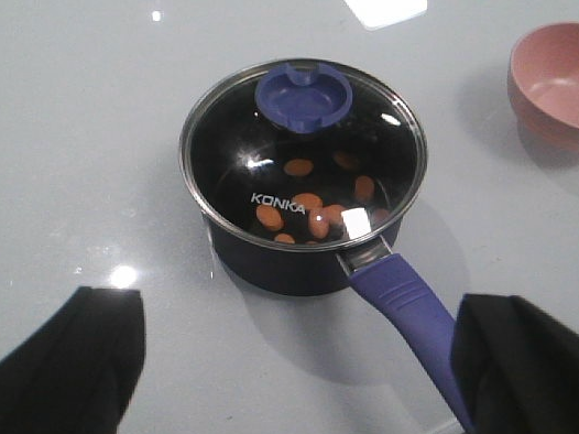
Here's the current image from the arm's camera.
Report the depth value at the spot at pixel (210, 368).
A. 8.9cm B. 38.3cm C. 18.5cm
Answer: B
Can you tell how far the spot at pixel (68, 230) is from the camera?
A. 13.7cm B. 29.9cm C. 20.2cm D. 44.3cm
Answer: D
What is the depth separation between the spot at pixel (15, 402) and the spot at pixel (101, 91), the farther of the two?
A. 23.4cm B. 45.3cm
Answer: B
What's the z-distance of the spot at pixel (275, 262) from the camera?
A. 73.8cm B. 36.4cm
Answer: B
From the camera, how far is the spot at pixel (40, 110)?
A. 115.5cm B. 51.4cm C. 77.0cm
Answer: B
